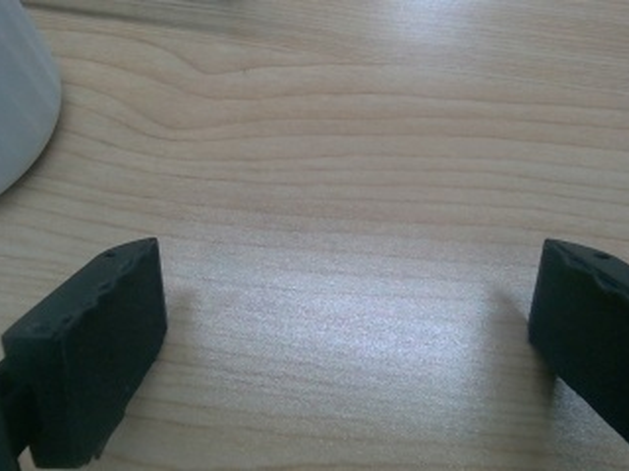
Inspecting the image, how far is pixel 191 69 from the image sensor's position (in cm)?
14.2

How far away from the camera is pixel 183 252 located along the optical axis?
0.363ft

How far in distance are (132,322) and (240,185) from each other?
0.057 meters

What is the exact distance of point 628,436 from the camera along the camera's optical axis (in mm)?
67

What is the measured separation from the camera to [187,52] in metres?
0.146

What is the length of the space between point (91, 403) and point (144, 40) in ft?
0.427

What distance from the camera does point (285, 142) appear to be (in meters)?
0.128

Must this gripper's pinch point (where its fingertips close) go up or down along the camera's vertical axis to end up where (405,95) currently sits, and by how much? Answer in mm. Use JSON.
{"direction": "up", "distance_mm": 52}

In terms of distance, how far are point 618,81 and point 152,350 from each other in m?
0.162

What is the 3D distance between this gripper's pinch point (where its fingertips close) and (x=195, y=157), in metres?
0.053

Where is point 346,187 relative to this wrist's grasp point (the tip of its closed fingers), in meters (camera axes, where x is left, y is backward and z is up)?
(-0.002, -0.008, 0.020)

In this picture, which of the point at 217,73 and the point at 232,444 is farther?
the point at 217,73

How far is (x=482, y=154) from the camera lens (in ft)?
0.417

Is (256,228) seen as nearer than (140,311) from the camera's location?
No

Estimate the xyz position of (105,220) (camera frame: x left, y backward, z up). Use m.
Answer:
(0.057, -0.115, 0.004)

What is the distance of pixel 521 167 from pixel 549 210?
15mm

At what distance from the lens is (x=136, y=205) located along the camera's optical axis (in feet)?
0.385

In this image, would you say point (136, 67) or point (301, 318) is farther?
point (136, 67)

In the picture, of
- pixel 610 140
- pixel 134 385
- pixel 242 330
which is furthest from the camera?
pixel 610 140

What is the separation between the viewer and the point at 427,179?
12.3 cm

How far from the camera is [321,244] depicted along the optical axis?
11.3cm

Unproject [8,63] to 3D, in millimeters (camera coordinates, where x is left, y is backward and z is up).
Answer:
(76, -104, 43)

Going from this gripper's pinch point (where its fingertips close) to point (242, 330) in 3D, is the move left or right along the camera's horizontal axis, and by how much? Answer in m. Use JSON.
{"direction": "left", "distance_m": 0.025}

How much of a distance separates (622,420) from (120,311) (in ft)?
0.271

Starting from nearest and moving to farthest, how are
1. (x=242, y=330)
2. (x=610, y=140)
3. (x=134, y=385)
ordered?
(x=134, y=385), (x=242, y=330), (x=610, y=140)

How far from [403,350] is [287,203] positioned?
0.049 metres

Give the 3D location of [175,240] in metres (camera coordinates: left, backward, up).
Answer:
(0.037, -0.112, -0.001)
